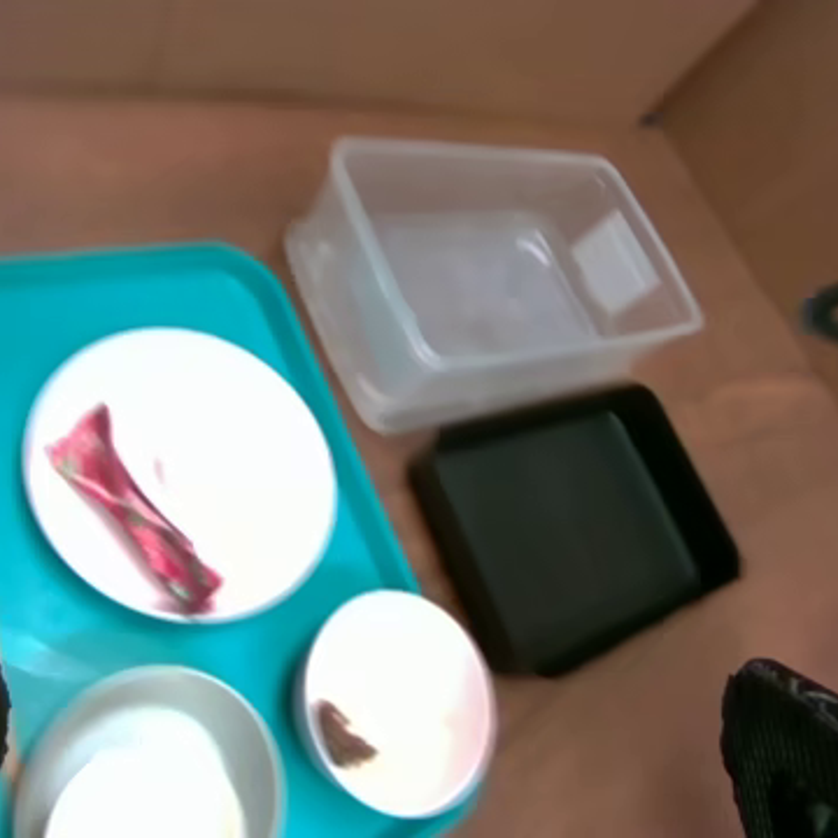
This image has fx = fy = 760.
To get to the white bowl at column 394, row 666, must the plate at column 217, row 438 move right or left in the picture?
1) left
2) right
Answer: 2
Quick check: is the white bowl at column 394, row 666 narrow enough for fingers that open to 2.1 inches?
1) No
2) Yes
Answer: 1
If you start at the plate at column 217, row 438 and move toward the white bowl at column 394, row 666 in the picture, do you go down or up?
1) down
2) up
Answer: 1
